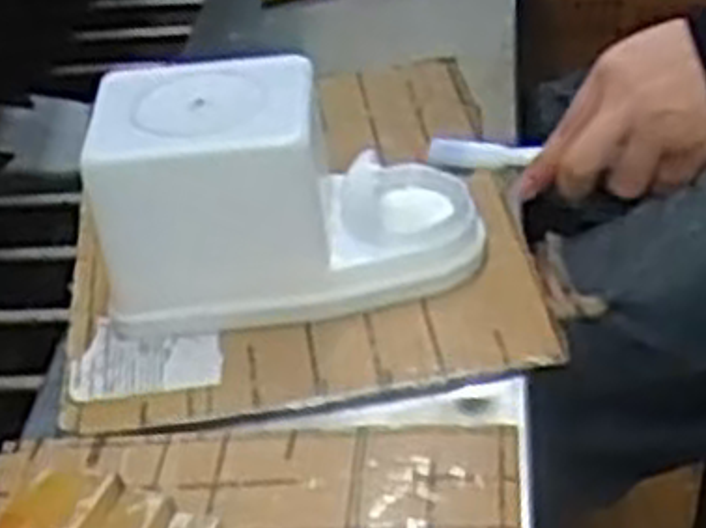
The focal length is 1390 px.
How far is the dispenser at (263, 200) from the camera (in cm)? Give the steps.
Edges: (82, 208), (477, 210)
Real size ≈ 20.0 cm
Size in pixels = √((477 - 82)² + (210 - 208)²) = 395 px
Distance = focal length · real size / size in pixels = 1390 · 20.0 / 395 = 70.4 cm
